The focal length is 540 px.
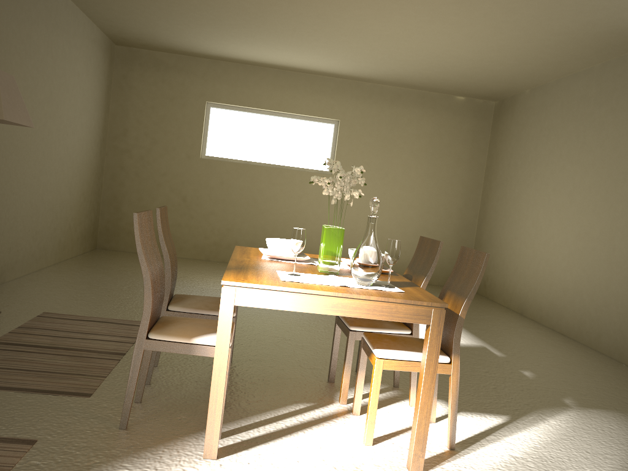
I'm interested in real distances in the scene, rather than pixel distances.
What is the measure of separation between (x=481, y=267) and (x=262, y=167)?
19.4 ft

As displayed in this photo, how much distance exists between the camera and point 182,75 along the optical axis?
802cm

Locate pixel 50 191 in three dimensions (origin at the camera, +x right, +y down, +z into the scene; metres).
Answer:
(-2.93, -0.50, 6.06)

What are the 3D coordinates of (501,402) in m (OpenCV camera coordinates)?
(1.23, 1.10, 3.57)

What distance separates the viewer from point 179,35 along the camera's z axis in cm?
694

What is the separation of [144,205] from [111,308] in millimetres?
3644

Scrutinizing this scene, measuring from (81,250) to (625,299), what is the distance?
21.4 feet

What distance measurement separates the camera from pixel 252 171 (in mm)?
8244

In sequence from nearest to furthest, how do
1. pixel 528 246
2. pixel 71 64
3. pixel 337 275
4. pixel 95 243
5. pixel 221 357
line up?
pixel 221 357, pixel 337 275, pixel 71 64, pixel 528 246, pixel 95 243

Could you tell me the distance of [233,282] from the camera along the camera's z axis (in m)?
2.31

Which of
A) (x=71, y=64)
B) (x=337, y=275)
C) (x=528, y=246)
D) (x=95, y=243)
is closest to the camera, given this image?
(x=337, y=275)

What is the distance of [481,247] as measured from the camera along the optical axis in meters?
8.42

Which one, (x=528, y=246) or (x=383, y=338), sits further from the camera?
(x=528, y=246)

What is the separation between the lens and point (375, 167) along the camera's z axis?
843cm

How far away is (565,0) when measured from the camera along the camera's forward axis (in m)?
4.38

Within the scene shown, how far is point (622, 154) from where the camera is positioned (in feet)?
17.6

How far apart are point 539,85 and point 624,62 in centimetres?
169

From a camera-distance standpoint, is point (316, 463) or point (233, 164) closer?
point (316, 463)

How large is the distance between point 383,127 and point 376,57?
67.0 inches

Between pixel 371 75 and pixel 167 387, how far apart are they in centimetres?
592

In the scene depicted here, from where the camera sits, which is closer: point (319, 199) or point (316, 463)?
point (316, 463)

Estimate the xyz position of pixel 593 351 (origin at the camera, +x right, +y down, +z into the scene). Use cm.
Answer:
(278, 115, 541)

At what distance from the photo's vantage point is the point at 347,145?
8354 millimetres
